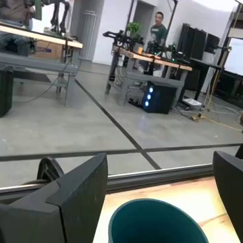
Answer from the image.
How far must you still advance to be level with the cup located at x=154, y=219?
Approx. 6.1 cm.
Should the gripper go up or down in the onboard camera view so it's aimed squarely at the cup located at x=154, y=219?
Down.
